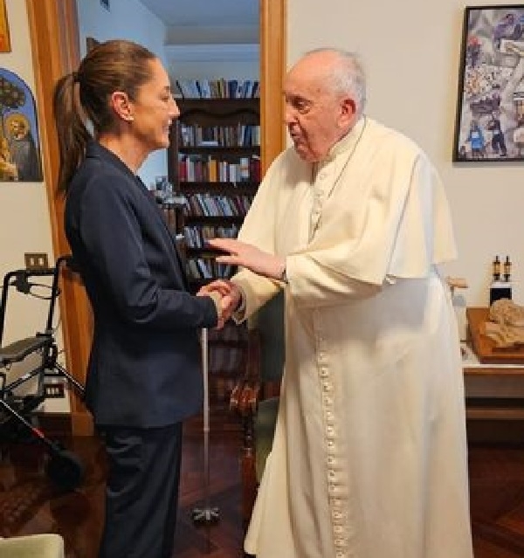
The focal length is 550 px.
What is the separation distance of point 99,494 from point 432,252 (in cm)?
171

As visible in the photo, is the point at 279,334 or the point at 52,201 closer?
the point at 279,334

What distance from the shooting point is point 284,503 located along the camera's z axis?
1.72 metres

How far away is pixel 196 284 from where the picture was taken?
580cm

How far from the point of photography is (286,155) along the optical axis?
170 cm

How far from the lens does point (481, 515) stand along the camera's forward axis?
2.15 metres

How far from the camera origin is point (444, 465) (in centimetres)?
159

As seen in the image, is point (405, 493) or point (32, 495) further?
point (32, 495)

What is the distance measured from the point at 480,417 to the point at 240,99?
429 cm

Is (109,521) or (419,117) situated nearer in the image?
(109,521)

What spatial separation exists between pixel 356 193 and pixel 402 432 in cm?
68

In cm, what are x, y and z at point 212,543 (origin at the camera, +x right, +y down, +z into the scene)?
(-18, 96, 201)

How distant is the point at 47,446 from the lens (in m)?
2.29

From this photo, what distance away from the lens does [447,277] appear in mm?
2475

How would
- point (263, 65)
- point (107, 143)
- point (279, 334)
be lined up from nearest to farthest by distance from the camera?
point (107, 143) < point (279, 334) < point (263, 65)

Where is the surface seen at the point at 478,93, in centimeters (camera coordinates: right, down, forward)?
(89, -76, 227)

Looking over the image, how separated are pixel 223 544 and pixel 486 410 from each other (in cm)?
132

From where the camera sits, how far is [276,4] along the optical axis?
7.32ft

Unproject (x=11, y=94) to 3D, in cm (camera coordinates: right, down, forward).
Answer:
(-110, -81, 242)

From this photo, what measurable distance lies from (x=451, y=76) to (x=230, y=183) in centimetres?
384

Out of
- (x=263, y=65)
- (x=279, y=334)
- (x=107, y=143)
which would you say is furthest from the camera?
(x=263, y=65)

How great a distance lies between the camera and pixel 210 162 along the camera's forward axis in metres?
5.84

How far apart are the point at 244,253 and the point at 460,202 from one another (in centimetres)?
135
